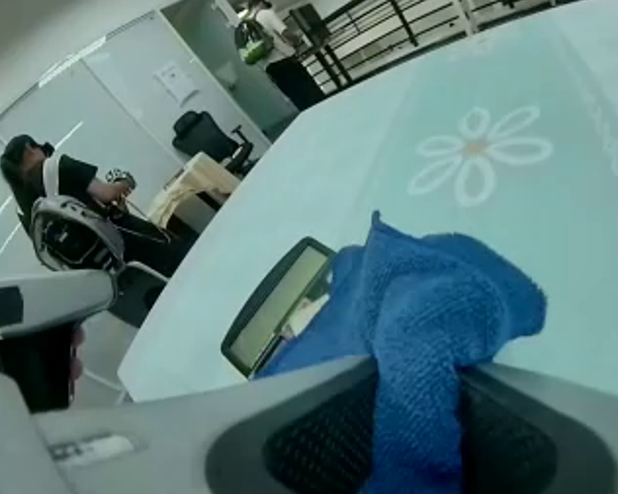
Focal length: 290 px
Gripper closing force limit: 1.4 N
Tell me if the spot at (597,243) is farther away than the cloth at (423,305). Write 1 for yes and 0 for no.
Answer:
1
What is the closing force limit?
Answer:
The gripper closing force limit is 1.4 N.
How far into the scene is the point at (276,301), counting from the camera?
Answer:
roughly 9.6 inches
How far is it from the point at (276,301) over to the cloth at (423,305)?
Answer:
roughly 6.8 inches
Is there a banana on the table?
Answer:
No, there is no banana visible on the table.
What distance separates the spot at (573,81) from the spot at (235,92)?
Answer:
roughly 160.3 inches
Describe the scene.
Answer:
A gripper holds a cloth over a table with a pale teal, flower-patterned covering, and a dark-framed rectangular object lies partly under the cloth. In the background, one person with a backpack is near an office chair and another stands by a railing.
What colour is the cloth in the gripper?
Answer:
The cloth in the gripper is blue.
